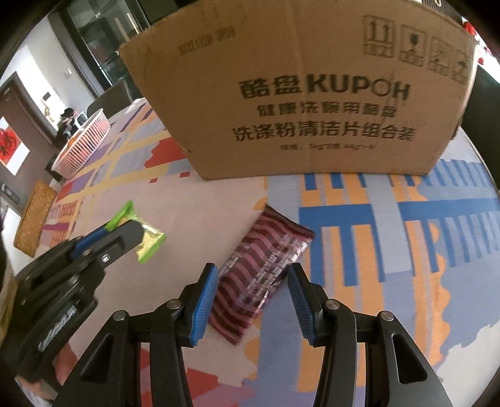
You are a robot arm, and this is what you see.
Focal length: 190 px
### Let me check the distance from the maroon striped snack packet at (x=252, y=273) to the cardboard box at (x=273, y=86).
Approximately 0.116 metres.

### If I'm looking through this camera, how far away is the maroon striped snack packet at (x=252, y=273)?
Approximately 0.125 metres.

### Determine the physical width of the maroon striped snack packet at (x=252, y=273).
Approximately 0.039 metres.

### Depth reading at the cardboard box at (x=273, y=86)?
Approximately 0.090 metres.

